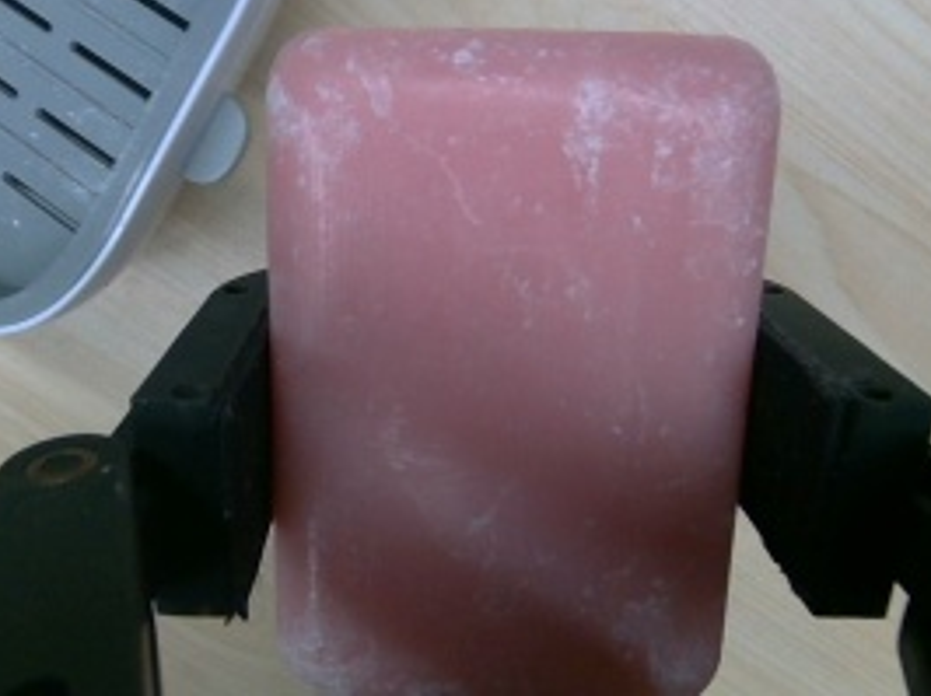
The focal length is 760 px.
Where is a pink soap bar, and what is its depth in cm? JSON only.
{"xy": [519, 173], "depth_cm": 7.4}
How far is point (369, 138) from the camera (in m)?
0.074
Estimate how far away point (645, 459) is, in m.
0.079
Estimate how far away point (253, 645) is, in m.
0.231
